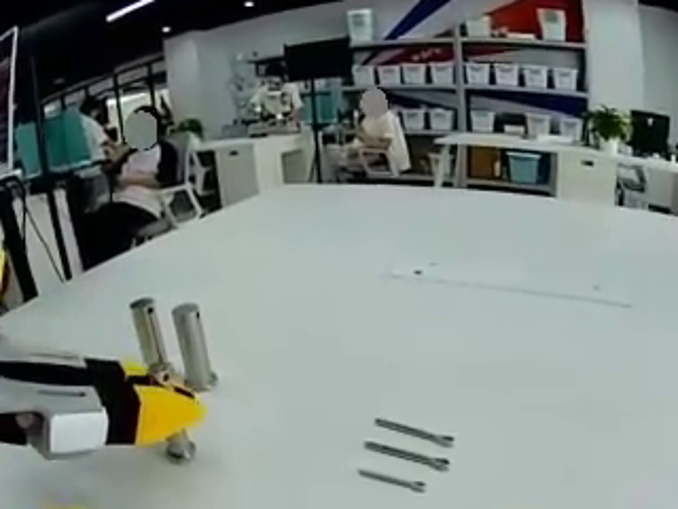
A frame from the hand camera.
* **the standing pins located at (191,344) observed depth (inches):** 12.0
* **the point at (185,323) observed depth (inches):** 11.8
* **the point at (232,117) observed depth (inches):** 228.0
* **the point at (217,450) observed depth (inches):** 9.9
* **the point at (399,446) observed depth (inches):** 10.0
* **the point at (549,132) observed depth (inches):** 175.0
